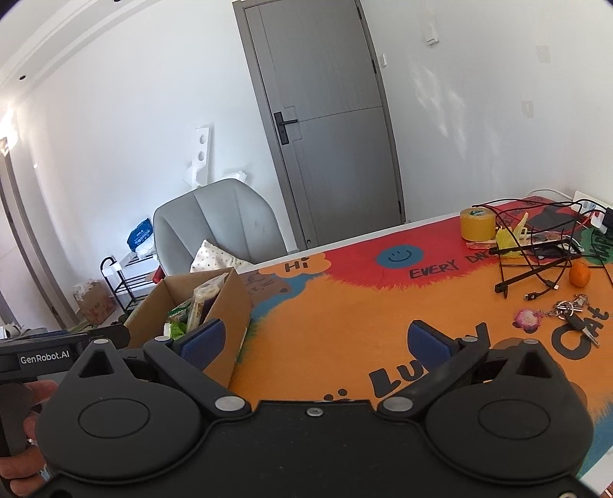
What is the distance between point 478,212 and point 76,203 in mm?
2717

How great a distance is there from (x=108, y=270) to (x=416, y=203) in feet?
7.673

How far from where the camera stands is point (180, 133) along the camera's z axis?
5.619 feet

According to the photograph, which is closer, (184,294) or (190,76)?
(184,294)

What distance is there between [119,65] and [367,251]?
2.244 m

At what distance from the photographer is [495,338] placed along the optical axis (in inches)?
12.01

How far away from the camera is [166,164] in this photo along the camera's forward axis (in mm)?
1790

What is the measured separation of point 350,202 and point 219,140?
3.393ft

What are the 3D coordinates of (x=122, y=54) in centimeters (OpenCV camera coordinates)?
(-142.8, -147.7, 136.8)

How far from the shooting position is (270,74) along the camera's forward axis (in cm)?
162.3

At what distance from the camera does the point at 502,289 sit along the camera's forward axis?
1.209 ft

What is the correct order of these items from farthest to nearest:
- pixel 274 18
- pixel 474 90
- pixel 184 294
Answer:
1. pixel 274 18
2. pixel 474 90
3. pixel 184 294

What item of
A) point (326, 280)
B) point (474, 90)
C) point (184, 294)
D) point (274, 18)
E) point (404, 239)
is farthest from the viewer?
point (274, 18)

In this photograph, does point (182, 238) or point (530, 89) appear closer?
point (530, 89)

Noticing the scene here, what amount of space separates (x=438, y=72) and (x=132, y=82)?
1986mm

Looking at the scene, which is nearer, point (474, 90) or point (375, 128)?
point (474, 90)

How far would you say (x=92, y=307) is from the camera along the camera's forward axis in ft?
6.388

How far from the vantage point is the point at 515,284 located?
376 mm

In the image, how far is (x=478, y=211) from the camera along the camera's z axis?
0.530m

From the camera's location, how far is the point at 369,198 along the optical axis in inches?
81.17

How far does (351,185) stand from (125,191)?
1.730m

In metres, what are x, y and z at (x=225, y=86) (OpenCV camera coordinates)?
(-0.600, -1.117, 1.622)

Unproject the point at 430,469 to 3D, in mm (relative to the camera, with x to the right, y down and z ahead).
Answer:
(20, 38, 37)
